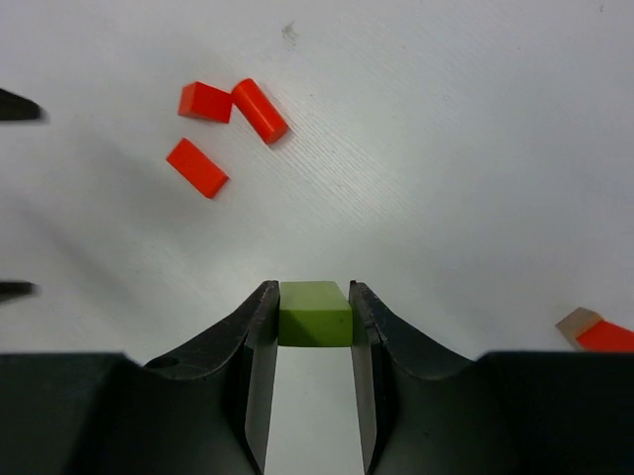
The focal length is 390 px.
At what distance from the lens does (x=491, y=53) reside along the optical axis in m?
0.31

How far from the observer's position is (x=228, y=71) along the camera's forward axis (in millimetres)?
334

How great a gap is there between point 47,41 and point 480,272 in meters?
0.44

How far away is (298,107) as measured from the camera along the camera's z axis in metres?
0.33

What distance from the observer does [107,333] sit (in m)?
0.36

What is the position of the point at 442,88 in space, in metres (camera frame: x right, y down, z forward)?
(0.103, -0.118, 0.311)

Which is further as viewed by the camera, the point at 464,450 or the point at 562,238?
the point at 562,238

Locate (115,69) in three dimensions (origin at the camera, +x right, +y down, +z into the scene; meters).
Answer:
(-0.179, -0.150, 0.348)

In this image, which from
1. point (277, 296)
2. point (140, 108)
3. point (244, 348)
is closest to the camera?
point (244, 348)

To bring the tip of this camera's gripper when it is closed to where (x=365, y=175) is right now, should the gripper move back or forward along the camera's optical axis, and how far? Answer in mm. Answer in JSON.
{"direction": "forward", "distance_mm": 172}

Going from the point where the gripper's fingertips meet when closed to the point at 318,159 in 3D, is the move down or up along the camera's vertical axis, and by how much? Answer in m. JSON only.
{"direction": "up", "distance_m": 0.084}

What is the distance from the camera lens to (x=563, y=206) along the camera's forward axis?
30.1 cm

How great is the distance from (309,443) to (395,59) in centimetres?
33.0

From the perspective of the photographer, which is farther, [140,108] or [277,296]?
[140,108]

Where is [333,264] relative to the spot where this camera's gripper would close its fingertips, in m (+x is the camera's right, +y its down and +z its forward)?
(0.016, 0.003, 0.177)

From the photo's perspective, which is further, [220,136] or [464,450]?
[220,136]

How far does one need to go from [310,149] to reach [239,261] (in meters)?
0.11

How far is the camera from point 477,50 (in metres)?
0.31

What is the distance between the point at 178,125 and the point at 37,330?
0.777 ft

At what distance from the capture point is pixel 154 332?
350 millimetres

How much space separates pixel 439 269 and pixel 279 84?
0.20 m

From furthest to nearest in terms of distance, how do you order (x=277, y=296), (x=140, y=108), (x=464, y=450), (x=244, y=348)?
(x=140, y=108)
(x=277, y=296)
(x=244, y=348)
(x=464, y=450)

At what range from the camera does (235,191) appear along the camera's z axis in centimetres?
33.6

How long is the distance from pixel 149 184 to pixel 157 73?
98mm

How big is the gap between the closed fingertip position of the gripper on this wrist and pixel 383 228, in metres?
0.18

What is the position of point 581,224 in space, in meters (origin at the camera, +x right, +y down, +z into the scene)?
(0.209, -0.009, 0.300)

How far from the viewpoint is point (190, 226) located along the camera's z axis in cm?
34.3
